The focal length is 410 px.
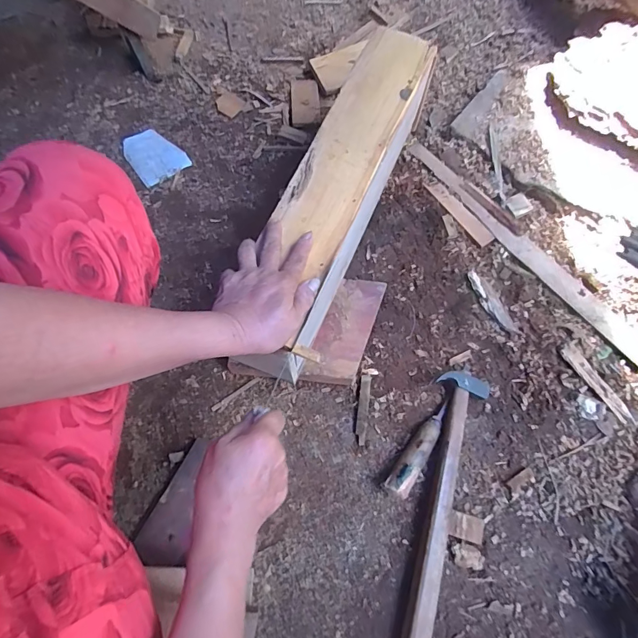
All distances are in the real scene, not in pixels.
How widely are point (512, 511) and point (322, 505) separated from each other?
0.865 ft

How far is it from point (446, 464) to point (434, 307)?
0.24 meters

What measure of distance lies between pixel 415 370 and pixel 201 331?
0.39m

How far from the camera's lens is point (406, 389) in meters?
0.62

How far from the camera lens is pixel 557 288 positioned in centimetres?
68.8

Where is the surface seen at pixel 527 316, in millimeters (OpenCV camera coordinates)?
(341, -5, 671)

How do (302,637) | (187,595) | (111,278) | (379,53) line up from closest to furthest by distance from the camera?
(187,595) < (111,278) < (302,637) < (379,53)

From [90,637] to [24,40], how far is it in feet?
3.69

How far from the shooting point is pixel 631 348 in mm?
657

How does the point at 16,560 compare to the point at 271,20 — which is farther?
the point at 271,20

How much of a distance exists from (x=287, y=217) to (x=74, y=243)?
23.0 centimetres

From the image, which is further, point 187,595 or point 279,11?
point 279,11

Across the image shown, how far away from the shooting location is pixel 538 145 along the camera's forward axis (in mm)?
751

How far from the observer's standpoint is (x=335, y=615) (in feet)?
1.70

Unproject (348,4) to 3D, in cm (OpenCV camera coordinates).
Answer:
(6.9, -73.0, 95.1)

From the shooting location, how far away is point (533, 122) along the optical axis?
768 millimetres

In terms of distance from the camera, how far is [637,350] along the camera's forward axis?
2.162 ft

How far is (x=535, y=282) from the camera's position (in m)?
0.70

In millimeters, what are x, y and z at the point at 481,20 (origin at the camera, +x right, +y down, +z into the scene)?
(370, -683, 937)

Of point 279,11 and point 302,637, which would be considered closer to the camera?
point 302,637

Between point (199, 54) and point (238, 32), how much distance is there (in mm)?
103

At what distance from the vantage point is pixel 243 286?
1.330 feet

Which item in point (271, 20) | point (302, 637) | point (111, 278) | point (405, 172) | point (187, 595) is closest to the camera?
point (187, 595)
